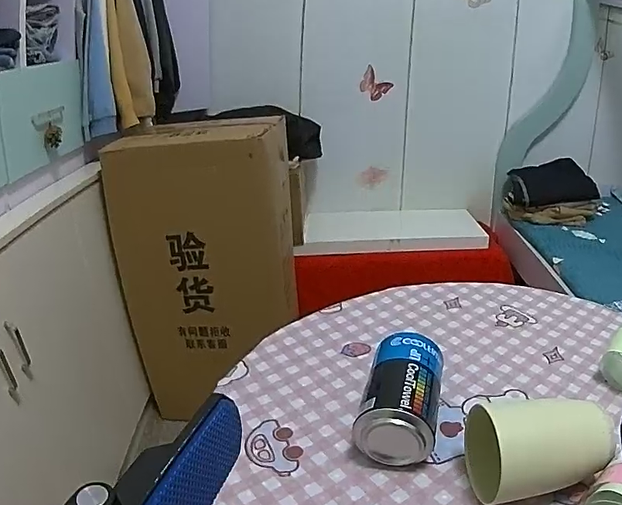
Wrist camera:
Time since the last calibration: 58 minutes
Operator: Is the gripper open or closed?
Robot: It's not clear from the photo, because only part of the gripper is in view.
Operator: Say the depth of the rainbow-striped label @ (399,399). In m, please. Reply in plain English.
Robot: The rainbow-striped label @ (399,399) appears at a camera distance of 0.35 m.
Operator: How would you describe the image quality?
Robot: Slightly soft but clear enough
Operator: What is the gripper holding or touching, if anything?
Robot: Nothing that can be seen
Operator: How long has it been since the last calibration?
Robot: It has been 58 minutes since the last calibration.
